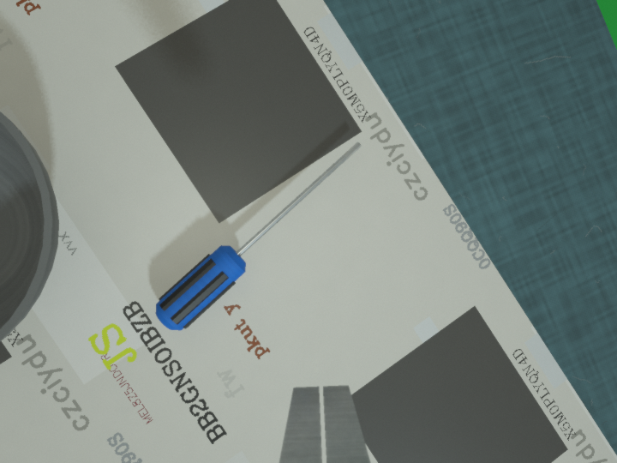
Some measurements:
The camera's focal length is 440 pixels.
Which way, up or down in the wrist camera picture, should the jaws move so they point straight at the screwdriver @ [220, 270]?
Nudge it up.
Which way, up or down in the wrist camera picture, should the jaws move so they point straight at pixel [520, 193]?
Nudge it up.
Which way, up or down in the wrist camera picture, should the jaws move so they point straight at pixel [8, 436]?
Nudge it down.
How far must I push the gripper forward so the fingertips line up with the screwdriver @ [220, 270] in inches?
About 3.3 in, forward only.
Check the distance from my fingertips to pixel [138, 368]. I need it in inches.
It measures 5.0 in.
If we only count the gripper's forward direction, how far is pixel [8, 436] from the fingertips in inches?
Pixel [8, 436]: 2.9 in.
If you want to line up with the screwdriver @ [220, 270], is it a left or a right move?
For the screwdriver @ [220, 270], it's left.
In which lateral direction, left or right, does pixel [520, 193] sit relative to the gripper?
Looks like right.
